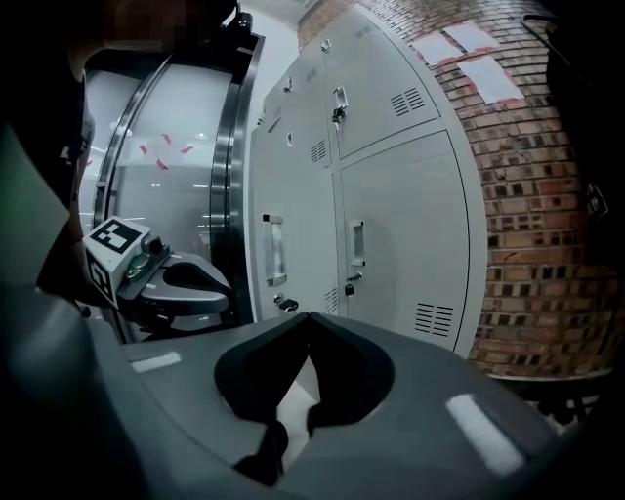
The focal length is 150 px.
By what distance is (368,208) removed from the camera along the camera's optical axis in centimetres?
31.5

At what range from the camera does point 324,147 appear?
0.404 m

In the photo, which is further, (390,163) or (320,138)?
(320,138)

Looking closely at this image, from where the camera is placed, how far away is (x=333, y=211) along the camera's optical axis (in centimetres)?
39.3

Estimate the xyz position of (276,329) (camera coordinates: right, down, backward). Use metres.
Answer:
(-0.021, 0.049, -0.079)

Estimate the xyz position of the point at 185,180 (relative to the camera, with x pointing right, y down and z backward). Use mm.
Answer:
(-808, -418, -712)

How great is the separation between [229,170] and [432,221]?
99.1 cm

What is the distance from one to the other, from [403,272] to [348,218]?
0.182 metres

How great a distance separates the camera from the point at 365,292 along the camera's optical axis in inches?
13.07

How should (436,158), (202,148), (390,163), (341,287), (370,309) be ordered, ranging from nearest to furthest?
(436,158), (390,163), (370,309), (341,287), (202,148)

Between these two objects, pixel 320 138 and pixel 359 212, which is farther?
pixel 320 138

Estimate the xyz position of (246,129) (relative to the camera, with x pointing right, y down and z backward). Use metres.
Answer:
(-0.425, -0.751, -0.753)

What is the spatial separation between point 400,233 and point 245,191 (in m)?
0.811

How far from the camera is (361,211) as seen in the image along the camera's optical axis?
32.9 cm

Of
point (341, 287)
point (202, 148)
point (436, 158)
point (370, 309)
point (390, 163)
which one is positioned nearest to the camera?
point (436, 158)

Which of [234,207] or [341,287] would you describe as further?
[234,207]

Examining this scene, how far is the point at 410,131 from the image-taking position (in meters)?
0.220

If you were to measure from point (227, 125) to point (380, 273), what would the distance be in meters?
1.260

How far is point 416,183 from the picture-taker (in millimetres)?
231

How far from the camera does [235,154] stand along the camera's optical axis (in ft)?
2.476

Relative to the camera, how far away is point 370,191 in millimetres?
308

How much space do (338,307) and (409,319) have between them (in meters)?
0.198

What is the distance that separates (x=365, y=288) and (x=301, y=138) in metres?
0.567
